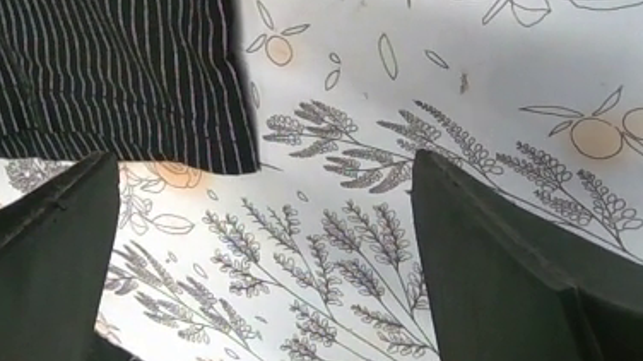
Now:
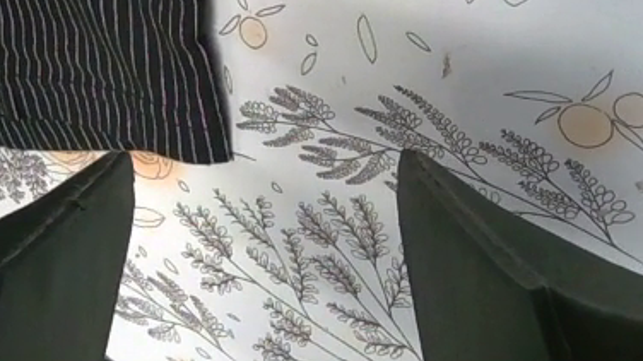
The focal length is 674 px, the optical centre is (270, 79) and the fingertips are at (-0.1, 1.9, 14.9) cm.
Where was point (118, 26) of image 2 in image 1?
[149, 44]
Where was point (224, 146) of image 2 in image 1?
[252, 157]
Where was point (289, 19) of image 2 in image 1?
[314, 38]
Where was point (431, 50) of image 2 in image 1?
[449, 67]
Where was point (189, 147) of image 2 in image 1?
[218, 158]
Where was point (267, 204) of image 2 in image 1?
[293, 212]
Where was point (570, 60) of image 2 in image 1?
[581, 77]
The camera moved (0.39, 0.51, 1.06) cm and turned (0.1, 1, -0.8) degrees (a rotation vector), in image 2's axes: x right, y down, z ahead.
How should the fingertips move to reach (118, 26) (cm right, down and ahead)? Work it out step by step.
Match in image 1: (149, 44)
Lens distortion: small
Corrected for the turn = (149, 44) rotated by (-0.1, -1, 0.8) degrees = (137, 43)
Shift in x = 137 − 118 = 19 px
Pixels from centre = 137 − 270 = -133 px
Depth = (focal length × move right − pixels from centre × move ahead) / shift = (674 × 0.39 − (-133) × 1.06) / 19 = (262.86 − (-140.98)) / 19 = 403.84 / 19 = 21.3 cm
Right of the camera = (x − centre x) × depth / focal length = (118 − 270) × 21.3 / 674 = -4.8 cm
Down from the camera = (y − centre y) × depth / focal length = (26 − 79) × 21.3 / 674 = -1.7 cm
From the fingertips = (right, down, depth) − fingertips = (-4.8, -1.7, 21.3) − (-0.1, 1.9, 14.9) = (-4.7, -3.6, 6.4) cm
Between the fingers? no
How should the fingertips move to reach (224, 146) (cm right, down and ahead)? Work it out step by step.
Match in image 1: (252, 157)
Lens distortion: small
Corrected for the turn = (252, 157) rotated by (-0.1, -1, 0.8) degrees = (239, 158)
Shift in x = 239 − 224 = 15 px
Pixels from centre = 239 − 270 = -31 px
Depth = (focal length × move right − pixels from centre × move ahead) / shift = (674 × 0.39 − (-31) × 1.06) / 15 = (262.86 − (-32.86)) / 15 = 295.72 / 15 = 19.7 cm
Right of the camera = (x − centre x) × depth / focal length = (224 − 270) × 19.7 / 674 = -1.3 cm
Down from the camera = (y − centre y) × depth / focal length = (146 − 79) × 19.7 / 674 = 2.0 cm
From the fingertips = (right, down, depth) − fingertips = (-1.3, 2.0, 19.7) − (-0.1, 1.9, 14.9) = (-1.2, 0.1, 4.8) cm
Between the fingers? no
